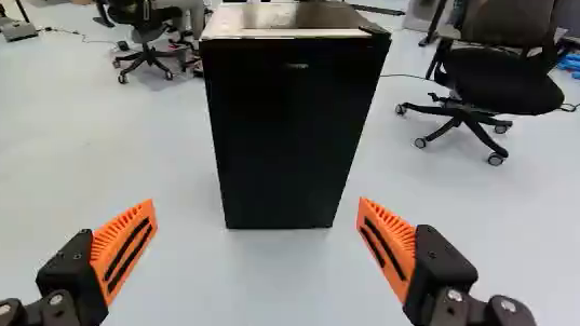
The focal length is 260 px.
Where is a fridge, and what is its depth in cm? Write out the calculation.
Pixel: (293, 122)
Edge pixels: (208, 114), (367, 114)
Apparent size = 367 - 208 = 159 px
Physical size ≈ 46.3 cm
Distance from the camera = focal length × physical size / apparent size = 260 × 46.3 / 159 = 75.7 cm
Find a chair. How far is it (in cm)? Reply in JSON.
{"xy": [506, 9], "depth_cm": 129.7}
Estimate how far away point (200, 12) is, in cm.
224.7
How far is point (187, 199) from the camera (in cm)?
124.8
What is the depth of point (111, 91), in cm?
217.8
